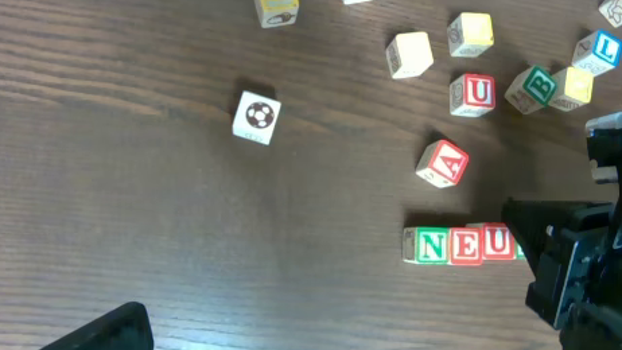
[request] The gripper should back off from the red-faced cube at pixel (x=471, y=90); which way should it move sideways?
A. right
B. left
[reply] B. left
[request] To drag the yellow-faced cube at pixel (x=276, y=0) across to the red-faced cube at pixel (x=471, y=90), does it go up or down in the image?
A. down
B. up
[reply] A. down
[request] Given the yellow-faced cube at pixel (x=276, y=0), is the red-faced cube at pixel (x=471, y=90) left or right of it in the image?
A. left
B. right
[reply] B. right
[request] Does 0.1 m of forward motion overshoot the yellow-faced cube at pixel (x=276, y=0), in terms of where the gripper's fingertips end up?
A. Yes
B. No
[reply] B. No
